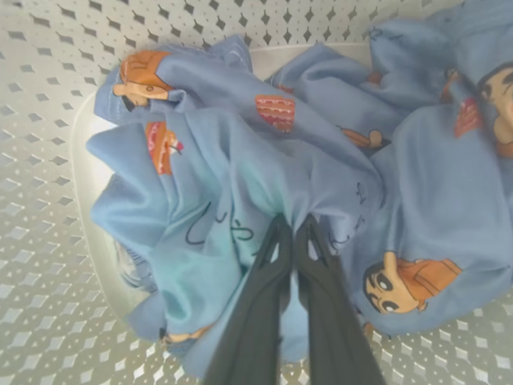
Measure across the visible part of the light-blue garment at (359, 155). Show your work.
Real size ≈ 14.5 cm
Edges: (339, 55), (395, 333)
Size in the image = √((395 − 339)² + (333 − 55)²) = 284 px
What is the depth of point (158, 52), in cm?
15.1
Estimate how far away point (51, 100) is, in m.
0.150
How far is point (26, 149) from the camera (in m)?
0.143
